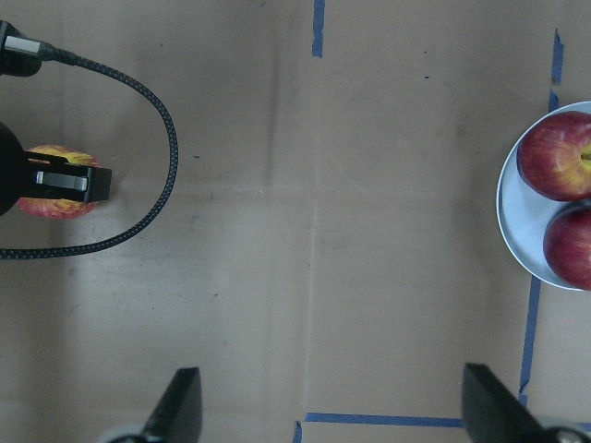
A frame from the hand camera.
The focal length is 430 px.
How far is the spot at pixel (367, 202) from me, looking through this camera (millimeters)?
Approximately 434 millimeters.
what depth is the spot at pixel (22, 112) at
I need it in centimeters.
Roughly 42.6 centimeters.
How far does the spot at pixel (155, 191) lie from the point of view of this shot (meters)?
Roughly 0.433 meters from the viewpoint.
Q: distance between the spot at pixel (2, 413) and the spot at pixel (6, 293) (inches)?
I'd say 5.2 inches.
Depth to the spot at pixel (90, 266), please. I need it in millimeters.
I'd say 440 millimeters.
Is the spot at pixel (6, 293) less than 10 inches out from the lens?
no
